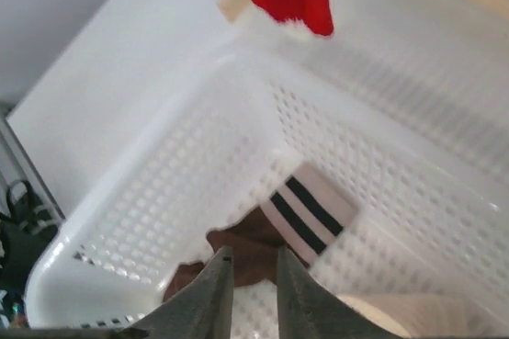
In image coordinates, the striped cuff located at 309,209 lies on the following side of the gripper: right.
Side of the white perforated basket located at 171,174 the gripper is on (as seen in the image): right
